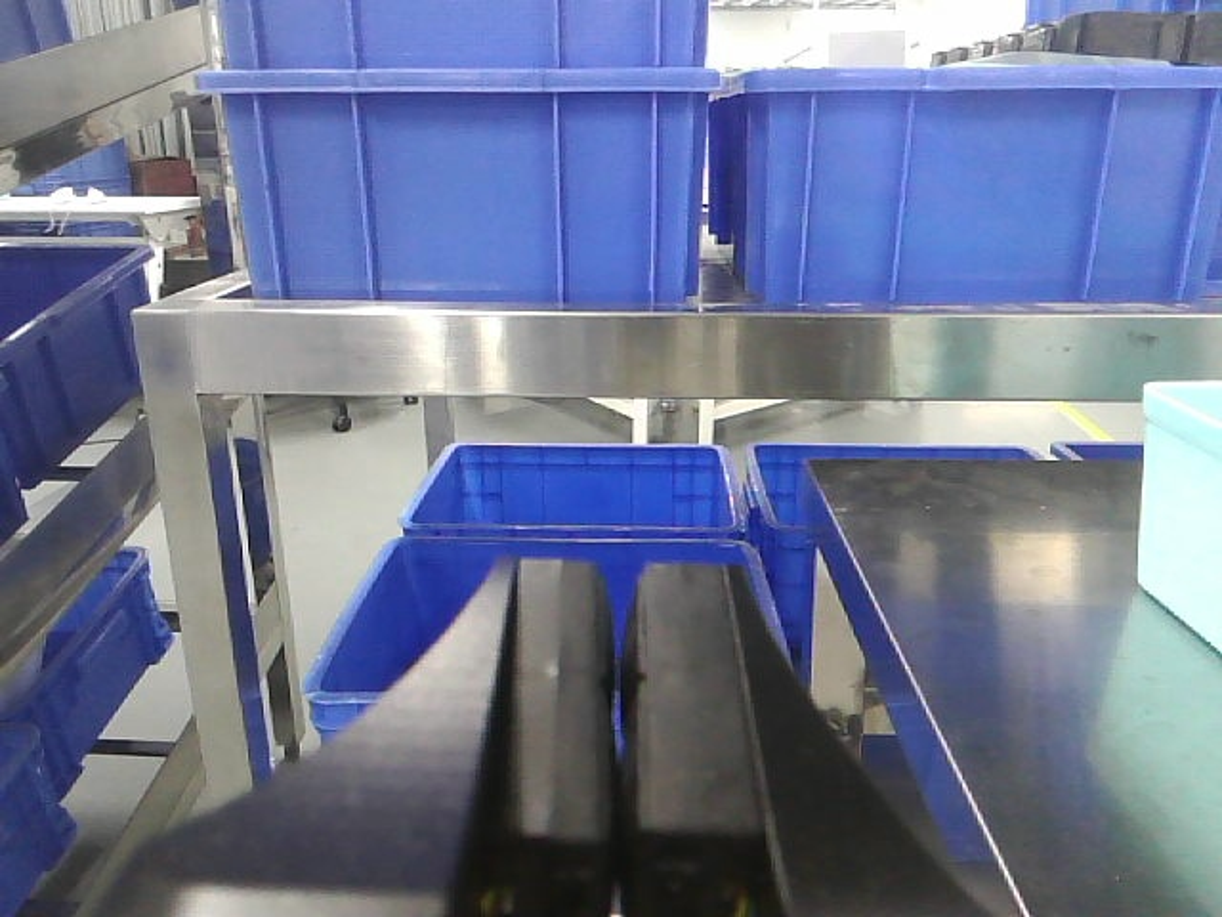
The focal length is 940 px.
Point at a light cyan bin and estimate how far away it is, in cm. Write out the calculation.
Pixel: (1180, 488)
Endpoints: (1179, 383), (1179, 618)
Apparent size = 618 - 383 = 235 px
Physical size ≈ 11.1 cm
Depth = focal length × physical size / apparent size = 940 × 11.1 / 235 = 44.4 cm
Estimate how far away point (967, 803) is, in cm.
33.4
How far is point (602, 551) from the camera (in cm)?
118.0
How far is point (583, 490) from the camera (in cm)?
146.3
